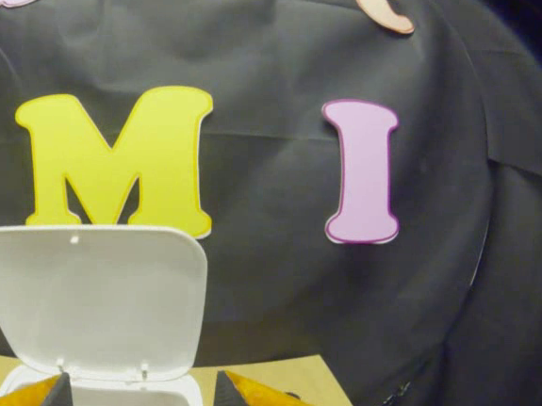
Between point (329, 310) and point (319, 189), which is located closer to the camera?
point (319, 189)

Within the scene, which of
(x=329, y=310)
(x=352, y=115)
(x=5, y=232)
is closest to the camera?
(x=5, y=232)

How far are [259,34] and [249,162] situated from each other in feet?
0.979

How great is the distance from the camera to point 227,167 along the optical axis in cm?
50.0

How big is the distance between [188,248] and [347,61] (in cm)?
56.0

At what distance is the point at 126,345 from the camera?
21.3 cm

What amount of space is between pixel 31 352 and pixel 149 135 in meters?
0.398

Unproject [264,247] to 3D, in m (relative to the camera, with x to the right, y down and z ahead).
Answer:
(-0.011, 0.087, 0.530)

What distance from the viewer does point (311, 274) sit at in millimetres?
565

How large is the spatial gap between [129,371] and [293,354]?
1.631 feet

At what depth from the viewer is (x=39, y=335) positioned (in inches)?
7.06

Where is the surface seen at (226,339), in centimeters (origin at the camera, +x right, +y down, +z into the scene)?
(-7.2, 30.7, 54.7)

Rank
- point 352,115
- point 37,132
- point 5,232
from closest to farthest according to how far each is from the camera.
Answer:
point 5,232 → point 37,132 → point 352,115

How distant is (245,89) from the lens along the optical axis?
502 mm

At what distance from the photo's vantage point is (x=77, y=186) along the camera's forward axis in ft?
1.389

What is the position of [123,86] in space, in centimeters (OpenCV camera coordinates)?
(-22.0, -23.5, 43.3)

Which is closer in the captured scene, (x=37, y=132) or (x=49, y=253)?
(x=49, y=253)

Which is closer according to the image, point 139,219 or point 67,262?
point 67,262

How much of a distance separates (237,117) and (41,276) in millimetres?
418

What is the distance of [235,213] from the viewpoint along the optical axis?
51.1 cm

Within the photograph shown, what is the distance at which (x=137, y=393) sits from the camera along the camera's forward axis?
0.725ft

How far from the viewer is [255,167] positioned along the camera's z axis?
51.4 cm

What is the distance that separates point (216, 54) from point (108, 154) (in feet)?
0.940
